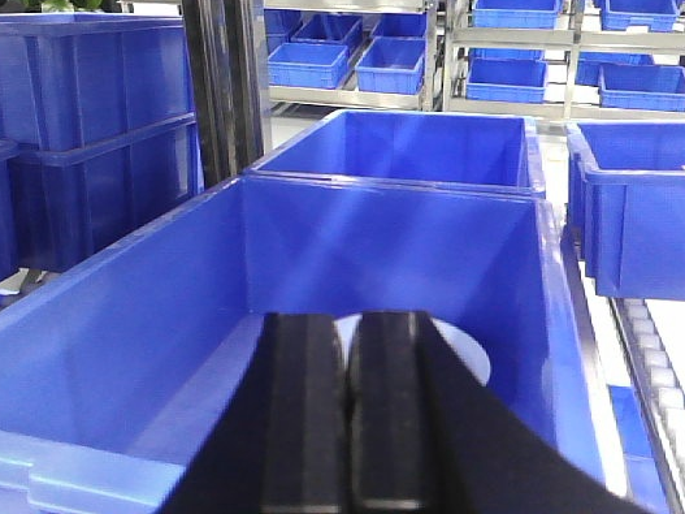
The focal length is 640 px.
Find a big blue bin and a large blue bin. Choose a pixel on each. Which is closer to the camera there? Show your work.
Big blue bin: pixel (663, 191), depth ≈ 76.1 cm
Large blue bin: pixel (473, 152), depth ≈ 112.3 cm
Depths: 76.1 < 112.3
Answer: big blue bin
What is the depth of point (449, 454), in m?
0.075
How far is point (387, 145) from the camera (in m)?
1.154
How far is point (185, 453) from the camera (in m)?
0.519
